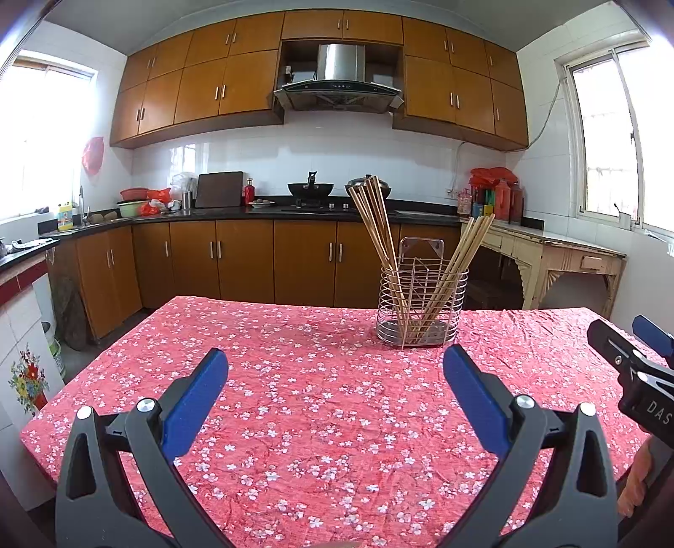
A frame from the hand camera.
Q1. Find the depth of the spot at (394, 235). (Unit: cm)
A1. 153.4 cm.

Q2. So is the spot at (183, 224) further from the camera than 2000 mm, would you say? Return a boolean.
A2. False

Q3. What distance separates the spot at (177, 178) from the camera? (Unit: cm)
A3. 183.7 cm.

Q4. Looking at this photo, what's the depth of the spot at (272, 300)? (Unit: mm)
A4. 1637 mm.

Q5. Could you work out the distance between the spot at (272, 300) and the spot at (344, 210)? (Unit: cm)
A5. 72.9 cm.

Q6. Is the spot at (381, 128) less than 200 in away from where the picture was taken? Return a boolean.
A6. True

